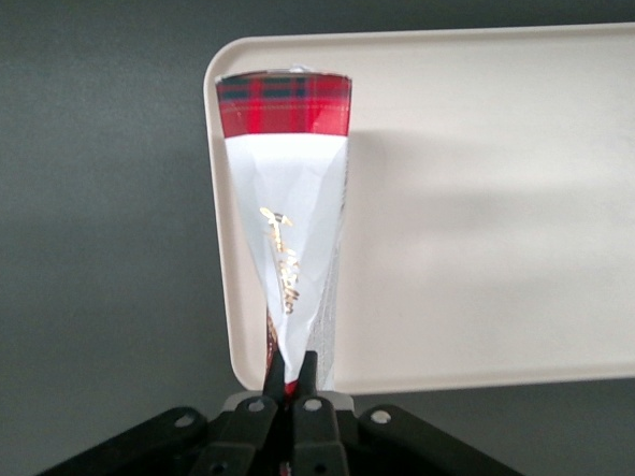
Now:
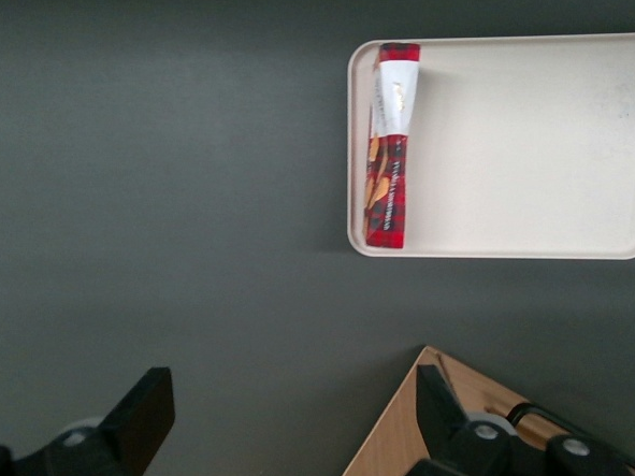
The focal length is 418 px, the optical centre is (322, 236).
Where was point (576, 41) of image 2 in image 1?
[587, 35]
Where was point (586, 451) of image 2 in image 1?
on the gripper
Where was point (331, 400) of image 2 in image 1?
out of view
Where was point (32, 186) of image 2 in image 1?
out of view
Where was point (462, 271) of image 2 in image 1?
[420, 405]
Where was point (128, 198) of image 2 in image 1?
out of view
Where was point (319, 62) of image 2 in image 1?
[151, 81]
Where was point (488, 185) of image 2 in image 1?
[454, 275]
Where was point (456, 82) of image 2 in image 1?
[393, 109]
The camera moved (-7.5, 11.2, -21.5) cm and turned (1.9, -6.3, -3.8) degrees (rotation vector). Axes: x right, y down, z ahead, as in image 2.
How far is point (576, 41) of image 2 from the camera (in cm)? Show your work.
In image 1: (587, 35)
Lens distortion: small
Corrected for the turn = (587, 35) rotated by (-1.9, 6.3, 3.8) degrees = (665, 57)
Shift in x = 665 - 576 = 89 px
Pixels from centre = 665 - 322 = 343 px
Depth = (focal length × move right - pixels from centre × move ahead) / shift = (418 × (-7.5) - 343 × (-21.5)) / 89 = (-3135 - (-7374.5)) / 89 = 4239.5 / 89 = 47.6 cm
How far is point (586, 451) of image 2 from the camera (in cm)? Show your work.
In image 1: it moves with the camera, so can't triangulate
Estimated depth ≈ 9.2 cm
